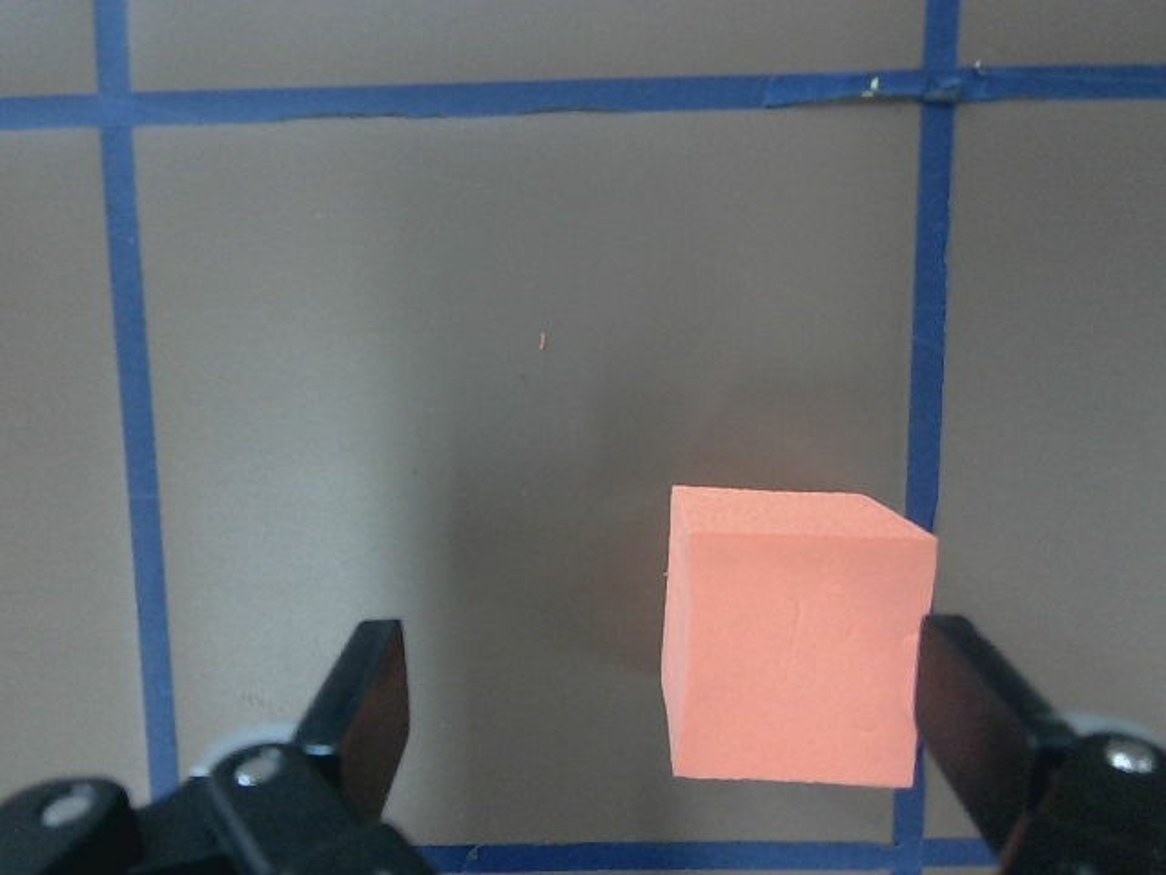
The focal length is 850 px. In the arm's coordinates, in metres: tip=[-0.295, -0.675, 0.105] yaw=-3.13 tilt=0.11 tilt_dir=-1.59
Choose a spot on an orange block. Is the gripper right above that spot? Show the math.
Orange block: at (798, 591)
Where the gripper would land: (642, 528)
Offset right in the picture ≈ 0.035 m
Offset up in the picture ≈ -0.003 m
Picture right, in the arm's axes = (cos(yaw), sin(yaw)) = (cos(-3.13), sin(-3.13)) = (-1.000, -0.012)
Picture up, in the arm's axes = (-sin(yaw), cos(yaw)) = (0.012, -1.000)
Move = offset right × picture right + offset up × picture up = 0.035 × (-1.000, -0.012) + (-0.003) × (0.012, -1.000) = (-0.035, 0.003) m
Goal = tip + move = (-0.295, -0.675) + (-0.035, 0.003) = (-0.330, -0.672) m
Distance to move = √((-0.035)² + 0.003²) = 0.035 m
Lined up (within 0.02 m)? 0.035 ≥ 0.02, so no
